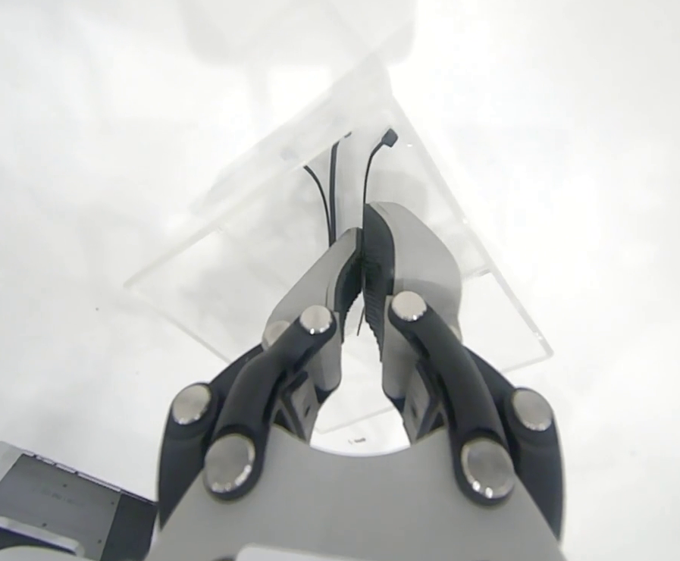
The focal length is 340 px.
Q1. Depth reading at pixel column 375, row 396?
A1. Approximately 20.1cm

Q2. Depth reading at pixel column 190, row 4?
A2. Approximately 8.7cm

Q3. Depth reading at pixel column 548, row 252?
A3. Approximately 12.8cm

Q4. Depth reading at pixel column 16, row 36?
A4. Approximately 9.7cm

Q5. Depth reading at pixel column 382, row 442?
A5. Approximately 23.1cm

